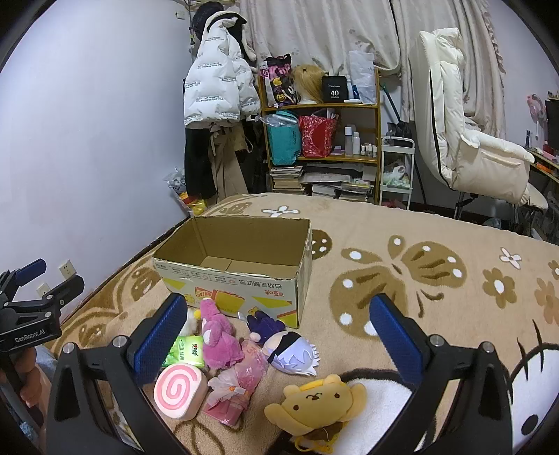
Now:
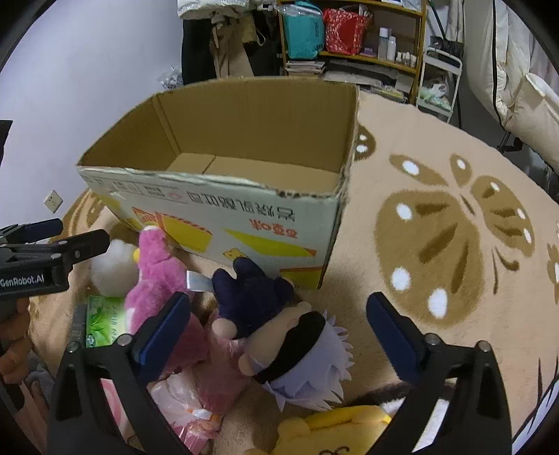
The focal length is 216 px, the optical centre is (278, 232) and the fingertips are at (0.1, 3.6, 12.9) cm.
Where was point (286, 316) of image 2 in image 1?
[281, 333]
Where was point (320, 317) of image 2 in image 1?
[298, 334]
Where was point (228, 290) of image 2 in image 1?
[254, 322]
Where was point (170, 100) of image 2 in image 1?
[203, 223]
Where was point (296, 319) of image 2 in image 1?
[286, 333]
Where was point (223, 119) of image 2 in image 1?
[238, 238]
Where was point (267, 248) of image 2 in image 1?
[271, 303]
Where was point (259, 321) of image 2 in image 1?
[269, 334]
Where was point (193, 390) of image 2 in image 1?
[234, 377]
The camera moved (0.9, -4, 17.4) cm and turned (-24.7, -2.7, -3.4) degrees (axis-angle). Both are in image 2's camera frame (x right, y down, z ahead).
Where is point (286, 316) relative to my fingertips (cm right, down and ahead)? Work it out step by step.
In image 1: (281, 333)
Lens distortion: too large to triangulate
Depth ≈ 12.5 cm
Right of the camera ≈ 0.5 cm
Down from the camera ≈ 5.1 cm
From the fingertips = (right, down, depth) − fingertips = (0.5, 5.1, 12.5) − (0.1, 3.6, 12.9) = (0.4, 1.5, -0.4) cm
Would closing now pinch that exact spot? maybe
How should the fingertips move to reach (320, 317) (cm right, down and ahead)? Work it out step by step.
In image 1: (298, 334)
Lens distortion: too large to triangulate
Depth ≈ 13.0 cm
Right of the camera ≈ 2.7 cm
Down from the camera ≈ 5.5 cm
From the fingertips = (right, down, depth) − fingertips = (2.7, 5.5, 13.0) − (0.1, 3.6, 12.9) = (2.6, 1.9, 0.1) cm
Would closing now pinch that exact spot? no
